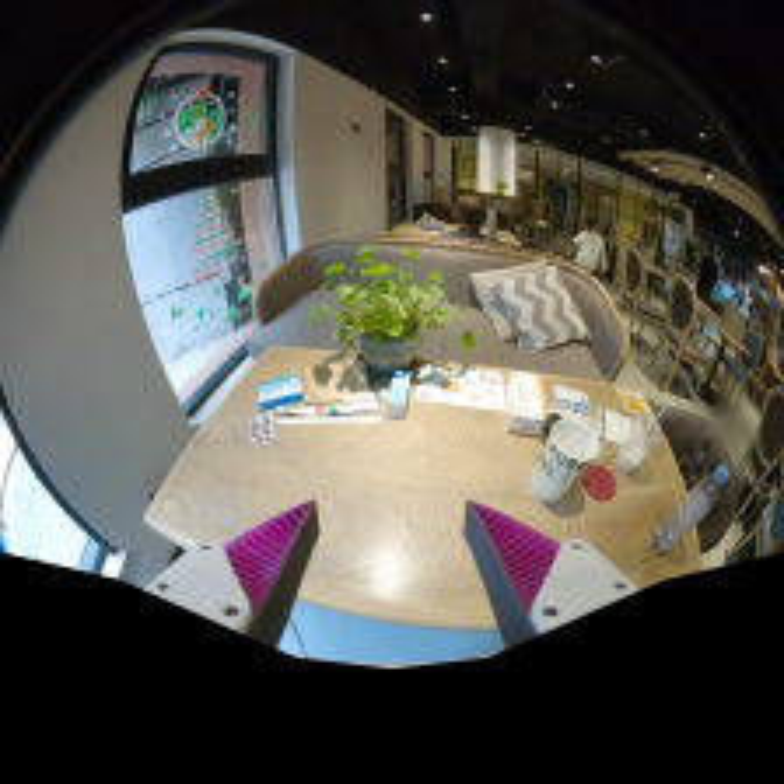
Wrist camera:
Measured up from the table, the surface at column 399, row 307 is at 195mm.
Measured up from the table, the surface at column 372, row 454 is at 0mm.
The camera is 457mm above the table.
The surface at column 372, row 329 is 138mm above the table.
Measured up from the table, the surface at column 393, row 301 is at 201mm.
